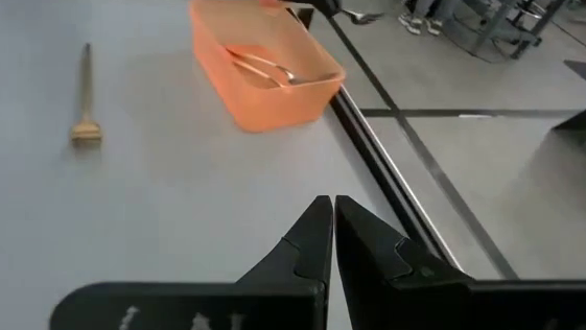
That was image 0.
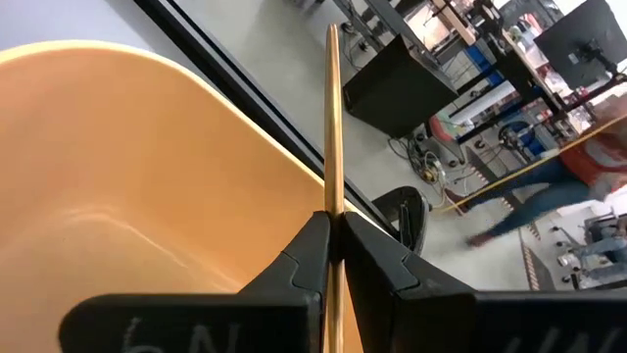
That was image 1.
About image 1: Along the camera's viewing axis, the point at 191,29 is 22.3 centimetres out.
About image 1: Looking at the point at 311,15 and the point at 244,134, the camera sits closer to the point at 244,134.
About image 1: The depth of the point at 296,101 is 191.0 centimetres.
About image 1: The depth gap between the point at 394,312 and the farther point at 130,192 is 6.9 centimetres.
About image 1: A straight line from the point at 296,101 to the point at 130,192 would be 183.1 centimetres long.
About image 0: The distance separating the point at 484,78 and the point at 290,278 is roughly 302.5 centimetres.
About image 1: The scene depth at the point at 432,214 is 235.2 centimetres.
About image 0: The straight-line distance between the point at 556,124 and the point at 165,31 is 282.8 centimetres.
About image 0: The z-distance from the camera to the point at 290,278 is 6.0 centimetres.
